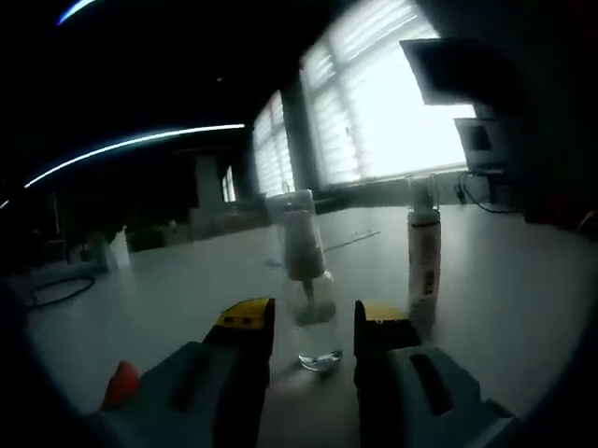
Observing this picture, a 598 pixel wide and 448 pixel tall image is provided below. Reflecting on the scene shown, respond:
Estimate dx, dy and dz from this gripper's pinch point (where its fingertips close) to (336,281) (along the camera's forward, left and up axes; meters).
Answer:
(0.132, -0.047, -0.036)

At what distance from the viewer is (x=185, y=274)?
1.164 feet

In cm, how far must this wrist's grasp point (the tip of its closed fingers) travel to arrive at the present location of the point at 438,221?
12.4

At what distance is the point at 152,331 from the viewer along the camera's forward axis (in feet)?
0.483

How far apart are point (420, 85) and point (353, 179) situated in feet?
3.651

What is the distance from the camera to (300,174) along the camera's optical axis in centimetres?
235.8

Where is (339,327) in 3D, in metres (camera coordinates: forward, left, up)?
(0.157, -0.032, -0.098)

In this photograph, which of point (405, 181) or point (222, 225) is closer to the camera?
point (222, 225)

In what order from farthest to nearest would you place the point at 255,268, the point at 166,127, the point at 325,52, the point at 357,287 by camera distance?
the point at 166,127 → the point at 325,52 → the point at 255,268 → the point at 357,287

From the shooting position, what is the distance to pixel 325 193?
80.34 inches

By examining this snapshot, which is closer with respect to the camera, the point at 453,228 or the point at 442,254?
the point at 442,254

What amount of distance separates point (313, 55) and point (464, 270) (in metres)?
2.455

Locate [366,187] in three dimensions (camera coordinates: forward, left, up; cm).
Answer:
(158.1, -51.7, 24.8)

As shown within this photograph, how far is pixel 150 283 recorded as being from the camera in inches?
11.99

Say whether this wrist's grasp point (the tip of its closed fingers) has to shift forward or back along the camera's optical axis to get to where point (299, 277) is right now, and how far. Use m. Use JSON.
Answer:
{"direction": "back", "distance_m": 0.024}

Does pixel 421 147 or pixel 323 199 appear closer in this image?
pixel 421 147

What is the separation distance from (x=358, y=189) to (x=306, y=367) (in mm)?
1655

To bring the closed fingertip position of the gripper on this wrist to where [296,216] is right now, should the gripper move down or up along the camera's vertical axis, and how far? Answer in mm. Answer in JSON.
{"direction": "up", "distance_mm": 51}

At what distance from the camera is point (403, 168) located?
4.112 ft

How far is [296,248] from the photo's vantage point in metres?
0.098

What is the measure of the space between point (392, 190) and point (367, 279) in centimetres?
129.1

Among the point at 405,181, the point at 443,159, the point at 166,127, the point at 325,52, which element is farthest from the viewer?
the point at 166,127

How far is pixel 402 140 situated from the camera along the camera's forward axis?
1202 millimetres

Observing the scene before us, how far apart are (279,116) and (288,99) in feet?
0.970

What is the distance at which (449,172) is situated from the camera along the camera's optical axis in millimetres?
952

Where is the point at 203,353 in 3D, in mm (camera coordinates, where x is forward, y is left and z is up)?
(51, 35, -48)

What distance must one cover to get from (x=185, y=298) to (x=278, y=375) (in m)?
0.212
